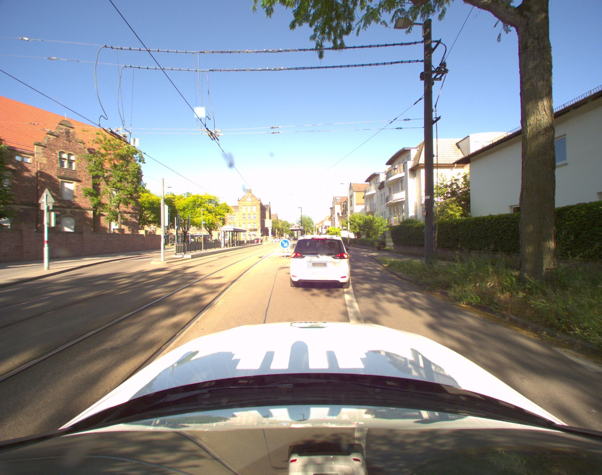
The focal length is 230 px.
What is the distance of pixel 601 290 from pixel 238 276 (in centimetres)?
944

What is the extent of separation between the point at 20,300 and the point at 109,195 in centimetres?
3121

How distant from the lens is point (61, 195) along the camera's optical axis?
30124mm

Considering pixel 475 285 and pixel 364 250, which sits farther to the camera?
pixel 364 250

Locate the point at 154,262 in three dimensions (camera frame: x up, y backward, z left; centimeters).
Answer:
(-162, -1393, 931)

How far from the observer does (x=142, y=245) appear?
1162 inches

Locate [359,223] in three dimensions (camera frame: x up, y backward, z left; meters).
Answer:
(1.72, -30.02, -7.29)

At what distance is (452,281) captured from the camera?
587cm

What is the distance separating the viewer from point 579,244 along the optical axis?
6.52 m

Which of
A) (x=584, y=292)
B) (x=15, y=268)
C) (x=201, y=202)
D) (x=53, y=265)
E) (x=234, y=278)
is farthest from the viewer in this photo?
(x=201, y=202)

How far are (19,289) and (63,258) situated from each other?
1436cm

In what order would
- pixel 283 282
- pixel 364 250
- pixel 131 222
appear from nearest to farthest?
pixel 283 282, pixel 364 250, pixel 131 222

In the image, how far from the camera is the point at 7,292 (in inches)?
282

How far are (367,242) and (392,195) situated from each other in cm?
672

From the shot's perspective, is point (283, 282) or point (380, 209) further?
point (380, 209)

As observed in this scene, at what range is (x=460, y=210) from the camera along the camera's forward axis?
16881 millimetres

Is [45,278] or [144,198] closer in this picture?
[45,278]

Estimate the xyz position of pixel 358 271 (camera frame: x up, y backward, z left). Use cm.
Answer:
(-160, -1046, -249)

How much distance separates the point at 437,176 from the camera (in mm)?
8780

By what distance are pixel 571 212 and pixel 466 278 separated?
447cm

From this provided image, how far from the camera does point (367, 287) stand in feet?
22.7

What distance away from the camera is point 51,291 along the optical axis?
701 centimetres

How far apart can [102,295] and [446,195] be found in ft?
73.2
